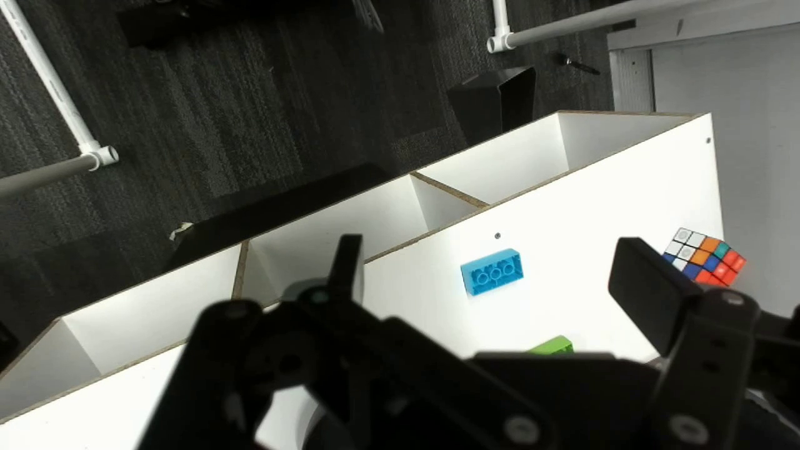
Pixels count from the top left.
the blue block located at [492, 270] grasp width	1.4 in
